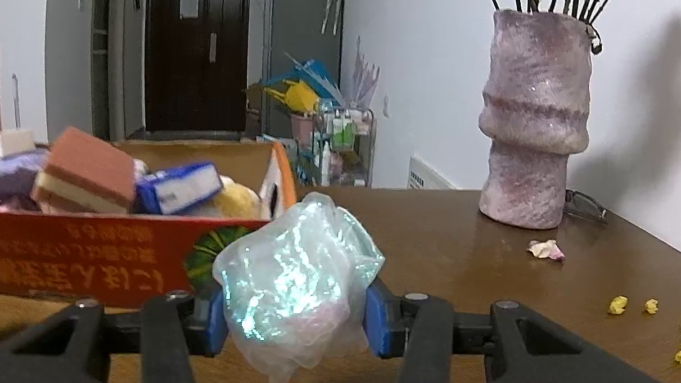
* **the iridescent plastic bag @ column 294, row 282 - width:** 2.1 in.
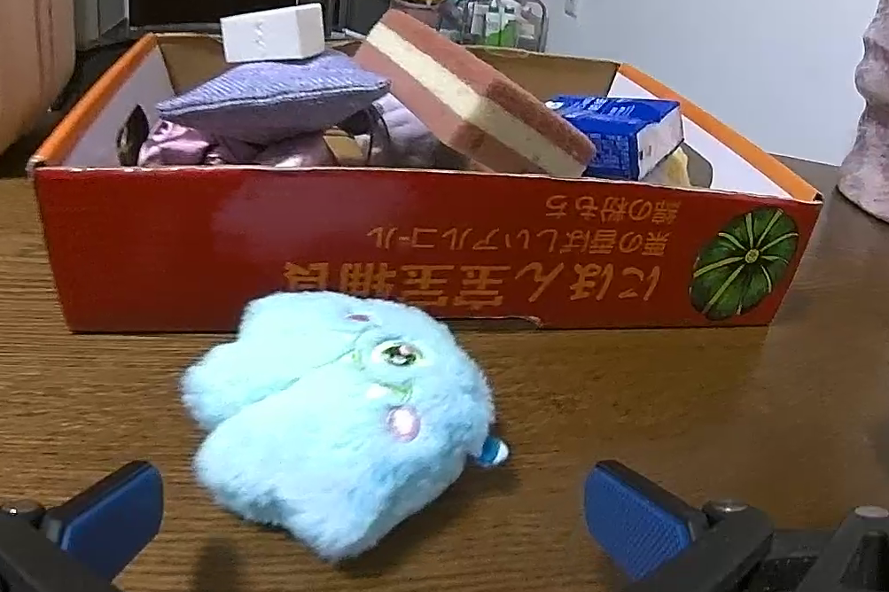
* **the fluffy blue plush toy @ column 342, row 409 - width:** 3.3 in.
